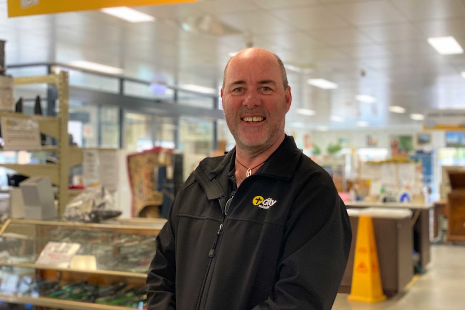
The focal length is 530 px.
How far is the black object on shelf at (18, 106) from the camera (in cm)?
413.7
